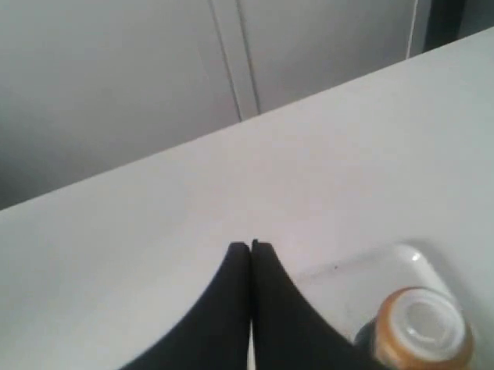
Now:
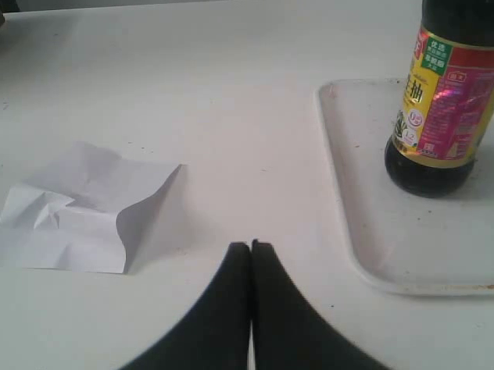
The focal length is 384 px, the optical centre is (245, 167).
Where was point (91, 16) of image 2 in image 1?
[8, 225]
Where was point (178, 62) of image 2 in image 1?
[118, 285]
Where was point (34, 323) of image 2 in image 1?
out of view
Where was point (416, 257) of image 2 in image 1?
out of view
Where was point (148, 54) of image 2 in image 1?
[84, 279]
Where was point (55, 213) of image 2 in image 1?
out of view
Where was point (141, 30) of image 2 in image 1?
[68, 236]
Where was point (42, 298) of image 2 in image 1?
out of view
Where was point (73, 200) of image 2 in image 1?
out of view
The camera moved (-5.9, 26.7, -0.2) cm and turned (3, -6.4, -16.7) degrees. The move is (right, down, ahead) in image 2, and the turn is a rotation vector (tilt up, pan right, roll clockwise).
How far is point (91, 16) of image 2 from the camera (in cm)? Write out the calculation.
In image 1: (8, 225)
Lens distortion: small
Corrected for the turn = (8, 225) rotated by (-3, 6.4, 16.7) degrees = (53, 180)
Shift in y = 180 - 16 = 164 px
Pixels from centre = 180 - 167 = 13 px
Depth = (focal length * move down - pixels from centre * move ahead) / shift = (384 * 26.7 - 13 * (-0.2)) / 164 = (10252.8 - (-2.6)) / 164 = 10255.4 / 164 = 62.5 cm
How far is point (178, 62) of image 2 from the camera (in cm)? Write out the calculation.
In image 1: (118, 285)
Lens distortion: small
Corrected for the turn = (118, 285) rotated by (-3, 6.4, 16.7) degrees = (132, 268)
Shift in y = 268 - 62 = 206 px
Pixels from centre = 268 - 167 = 101 px
Depth = (focal length * move down - pixels from centre * move ahead) / shift = (384 * 26.7 - 101 * (-0.2)) / 206 = (10252.8 - (-20.2)) / 206 = 10273 / 206 = 49.9 cm
